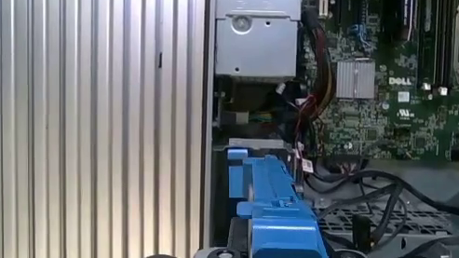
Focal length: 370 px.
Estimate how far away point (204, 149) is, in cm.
29.3
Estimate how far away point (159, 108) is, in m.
0.47
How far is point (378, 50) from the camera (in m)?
0.43
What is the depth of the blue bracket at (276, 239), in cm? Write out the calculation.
Real size ≈ 2.0 cm
Edges: (250, 245), (318, 230)
Size in pixels = √((318 - 250)² + (245 - 230)²) = 70 px
Distance from the camera = focal length × real size / size in pixels = 370 × 2.0 / 70 = 10.6 cm
